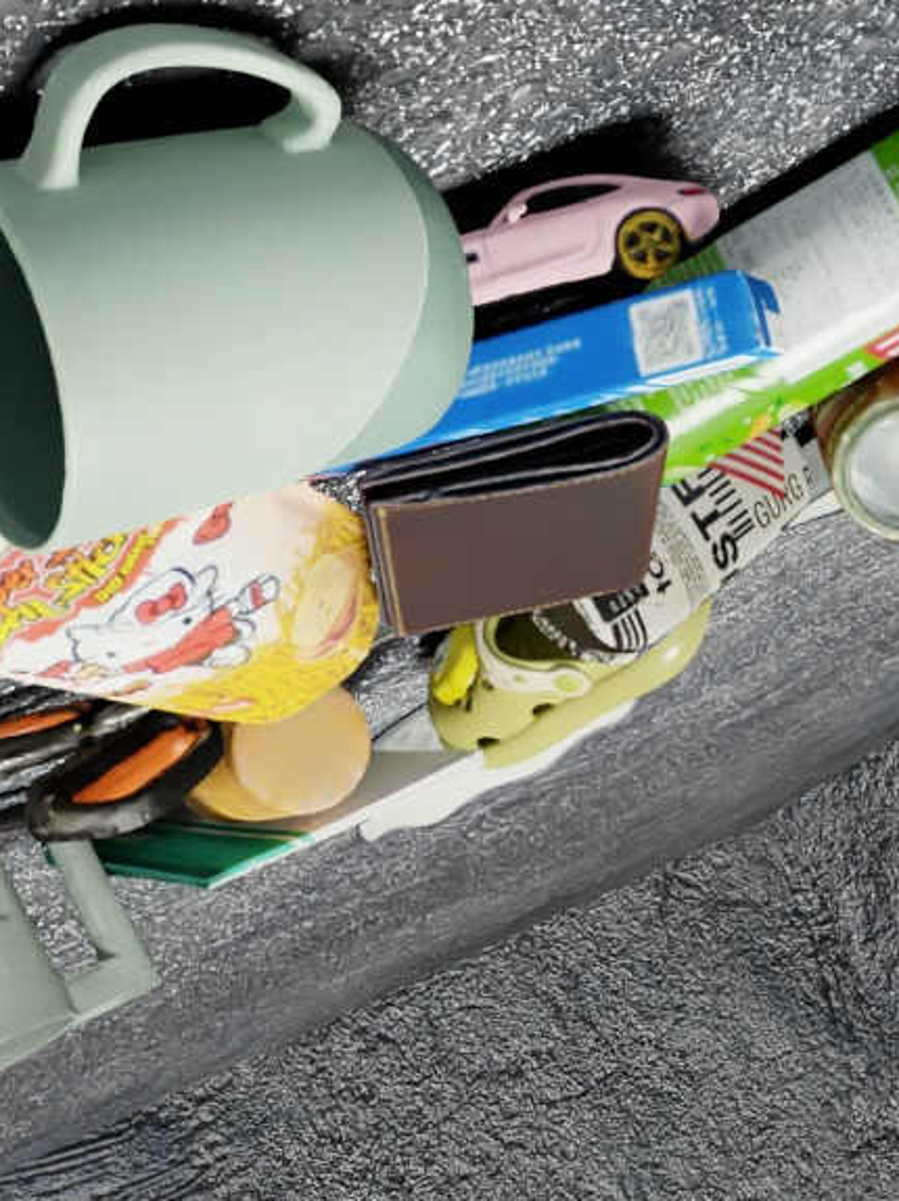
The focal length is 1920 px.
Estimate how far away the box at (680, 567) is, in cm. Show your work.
Edges: (561, 649), (798, 440)
Actual size ≈ 14.1 cm
Size in pixels = √((798 - 561)² + (649 - 440)²) = 316 px
Distance = focal length × actual size / size in pixels = 1920 × 14.1 / 316 = 85.7 cm
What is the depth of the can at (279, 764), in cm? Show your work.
Edges: (188, 800), (371, 736)
Actual size ≈ 8.5 cm
Size in pixels = √((371 - 188)² + (800 - 736)²) = 194 px
Distance = focal length × actual size / size in pixels = 1920 × 8.5 / 194 = 84.1 cm
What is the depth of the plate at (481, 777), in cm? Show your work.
Edges: (361, 839), (637, 702)
Actual size ≈ 19.5 cm
Size in pixels = √((637 - 361)² + (839 - 702)²) = 308 px
Distance = focal length × actual size / size in pixels = 1920 × 19.5 / 308 = 121.6 cm
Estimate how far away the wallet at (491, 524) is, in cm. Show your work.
Edges: (368, 547), (662, 482)
Actual size ≈ 9.8 cm
Size in pixels = √((662 - 368)² + (547 - 482)²) = 301 px
Distance = focal length × actual size / size in pixels = 1920 × 9.8 / 301 = 62.5 cm
